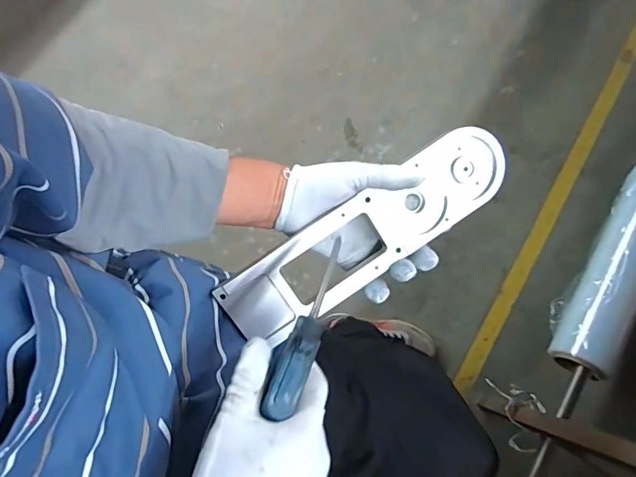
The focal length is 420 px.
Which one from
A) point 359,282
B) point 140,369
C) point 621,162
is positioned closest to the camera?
point 140,369

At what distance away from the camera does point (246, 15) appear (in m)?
1.175

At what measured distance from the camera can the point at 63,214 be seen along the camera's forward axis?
0.847 ft

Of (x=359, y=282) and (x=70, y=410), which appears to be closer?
(x=70, y=410)

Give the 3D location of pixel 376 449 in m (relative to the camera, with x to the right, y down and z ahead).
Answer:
(0.059, 0.215, 0.427)

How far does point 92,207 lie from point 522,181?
0.940m

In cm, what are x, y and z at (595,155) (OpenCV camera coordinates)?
(66.3, -19.9, 100.0)

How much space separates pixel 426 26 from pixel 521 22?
0.237 metres

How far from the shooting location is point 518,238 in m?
0.949

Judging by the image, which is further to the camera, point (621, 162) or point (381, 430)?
point (621, 162)

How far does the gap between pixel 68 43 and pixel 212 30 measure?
0.400 metres

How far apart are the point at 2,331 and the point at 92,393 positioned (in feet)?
0.258

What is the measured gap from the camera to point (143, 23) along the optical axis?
3.936 feet

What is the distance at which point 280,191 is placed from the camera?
39.6 centimetres

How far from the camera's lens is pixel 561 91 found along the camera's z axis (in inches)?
40.50

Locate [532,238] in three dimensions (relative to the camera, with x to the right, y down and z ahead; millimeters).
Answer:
(483, -1, 943)

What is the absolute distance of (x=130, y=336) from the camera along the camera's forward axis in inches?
11.93

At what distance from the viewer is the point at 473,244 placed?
98.0 centimetres

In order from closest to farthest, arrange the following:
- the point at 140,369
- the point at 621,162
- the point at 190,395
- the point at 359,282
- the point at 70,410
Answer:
the point at 70,410
the point at 140,369
the point at 190,395
the point at 359,282
the point at 621,162

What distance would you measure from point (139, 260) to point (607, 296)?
0.772 m

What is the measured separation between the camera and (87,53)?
1163mm

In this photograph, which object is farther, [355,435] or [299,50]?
[299,50]

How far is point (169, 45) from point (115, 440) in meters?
1.172
